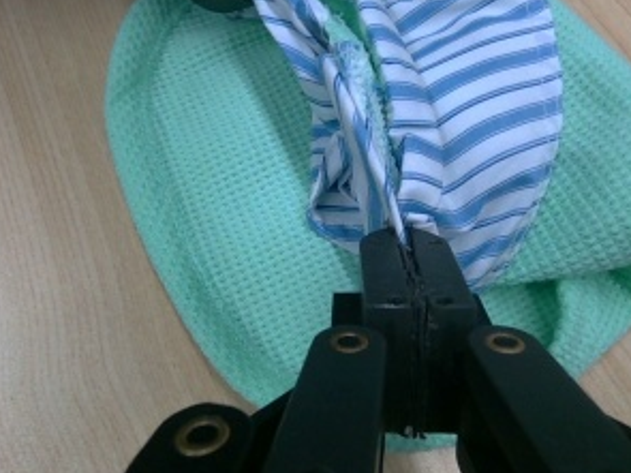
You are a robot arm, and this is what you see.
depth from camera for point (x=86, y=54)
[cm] About 16.1 cm.
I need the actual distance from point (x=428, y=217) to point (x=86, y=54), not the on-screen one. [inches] Around 5.1 in.
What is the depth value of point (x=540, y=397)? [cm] Depth: 5.5 cm.
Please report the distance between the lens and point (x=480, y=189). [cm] I'd estimate 10.0 cm.
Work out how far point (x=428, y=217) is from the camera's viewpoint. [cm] The camera is 10.2 cm from point (x=428, y=217).
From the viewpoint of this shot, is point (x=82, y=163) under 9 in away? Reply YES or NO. YES
